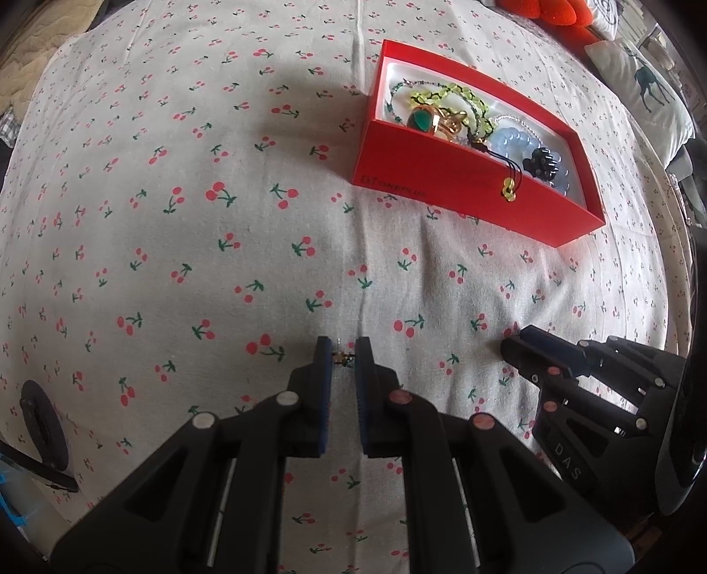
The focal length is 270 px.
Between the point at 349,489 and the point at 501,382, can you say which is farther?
the point at 501,382

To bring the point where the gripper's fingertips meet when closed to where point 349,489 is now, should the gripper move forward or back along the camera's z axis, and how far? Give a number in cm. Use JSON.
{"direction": "back", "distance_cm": 2.0}

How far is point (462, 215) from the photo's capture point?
16.7cm

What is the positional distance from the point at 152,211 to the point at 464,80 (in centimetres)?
22.8

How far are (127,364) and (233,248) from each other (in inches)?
3.64

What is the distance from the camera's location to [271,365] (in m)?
0.13

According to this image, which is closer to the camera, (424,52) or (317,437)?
(317,437)

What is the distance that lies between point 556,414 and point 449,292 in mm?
93

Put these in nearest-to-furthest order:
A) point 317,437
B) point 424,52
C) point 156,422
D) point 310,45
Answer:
1. point 317,437
2. point 156,422
3. point 424,52
4. point 310,45

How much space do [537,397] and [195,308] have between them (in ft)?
0.72

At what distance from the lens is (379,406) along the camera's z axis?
0.07 m

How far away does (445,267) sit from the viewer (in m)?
0.15

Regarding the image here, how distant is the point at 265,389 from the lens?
4.85 inches

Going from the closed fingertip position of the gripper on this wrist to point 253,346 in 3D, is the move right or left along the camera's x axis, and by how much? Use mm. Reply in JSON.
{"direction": "left", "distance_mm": 44}

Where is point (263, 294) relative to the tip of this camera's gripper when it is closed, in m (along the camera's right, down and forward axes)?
(-0.039, -0.026, 0.002)

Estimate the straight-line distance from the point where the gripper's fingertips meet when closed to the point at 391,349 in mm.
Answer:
27

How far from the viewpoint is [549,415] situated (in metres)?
0.08

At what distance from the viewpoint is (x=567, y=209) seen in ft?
0.41

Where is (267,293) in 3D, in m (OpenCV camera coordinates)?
(-0.037, 0.008, 0.133)

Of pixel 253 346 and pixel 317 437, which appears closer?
pixel 317 437

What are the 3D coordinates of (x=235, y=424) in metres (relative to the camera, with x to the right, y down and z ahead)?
(-0.031, 0.042, 0.066)

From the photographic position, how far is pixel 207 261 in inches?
5.18

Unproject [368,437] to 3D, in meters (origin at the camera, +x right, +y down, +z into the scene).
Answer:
(0.007, 0.044, 0.065)

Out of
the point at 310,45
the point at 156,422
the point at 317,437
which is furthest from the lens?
the point at 310,45

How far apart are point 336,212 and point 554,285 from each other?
0.17 m

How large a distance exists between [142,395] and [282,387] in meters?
0.08

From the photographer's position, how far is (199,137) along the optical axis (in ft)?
0.48
